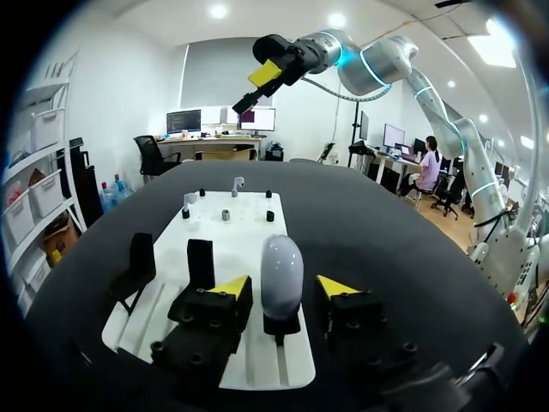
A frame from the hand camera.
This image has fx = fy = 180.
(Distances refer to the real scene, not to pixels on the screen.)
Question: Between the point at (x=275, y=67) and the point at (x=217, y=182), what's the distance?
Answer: 28.6 centimeters

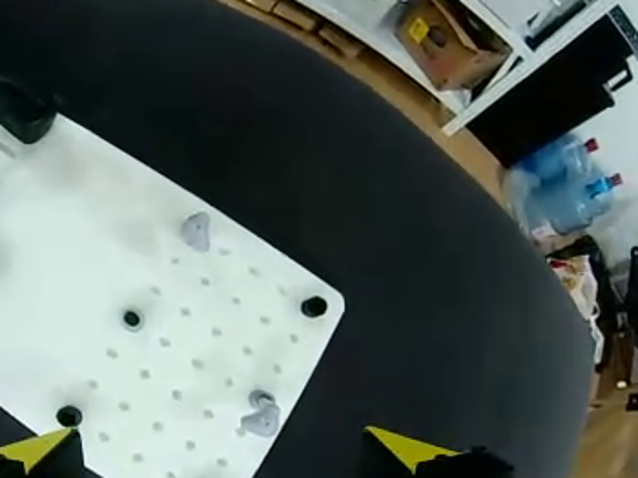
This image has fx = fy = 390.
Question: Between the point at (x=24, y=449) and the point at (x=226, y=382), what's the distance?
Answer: 12.8 centimeters

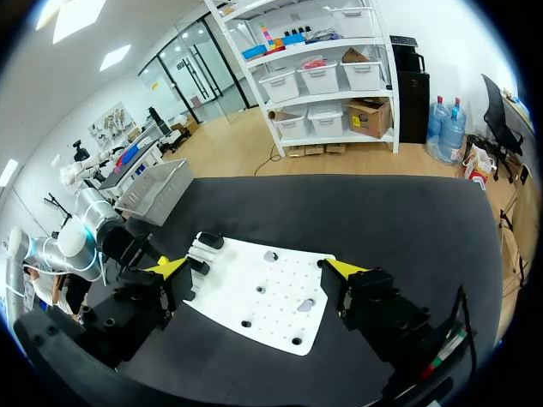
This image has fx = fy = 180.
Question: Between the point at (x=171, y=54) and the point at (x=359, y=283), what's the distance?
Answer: 476.8 centimeters

